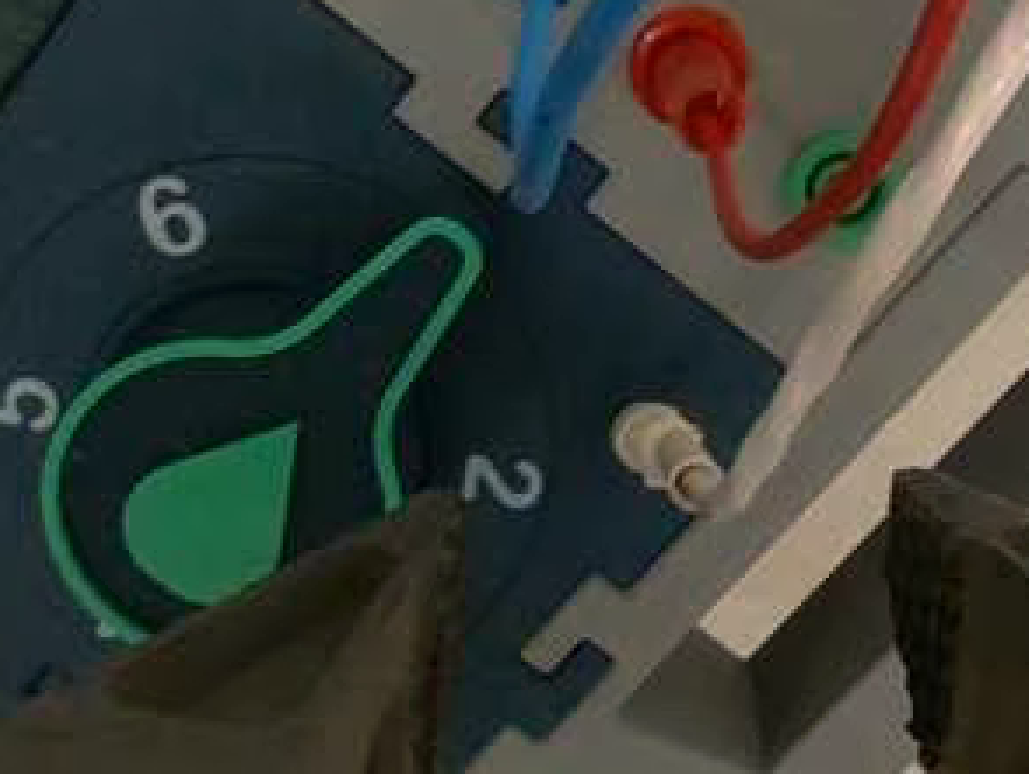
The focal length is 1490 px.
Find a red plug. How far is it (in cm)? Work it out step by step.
Position in the image: (694, 50)
Edge pixels: (631, 78), (747, 78)
Apparent size = 747 - 631 = 116 px
Physical size ≈ 1.4 cm
Distance from the camera = focal length · physical size / apparent size = 1490 · 1.4 / 116 = 18.0 cm
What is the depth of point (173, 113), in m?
0.176
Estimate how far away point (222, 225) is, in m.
0.180
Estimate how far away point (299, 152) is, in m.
0.177
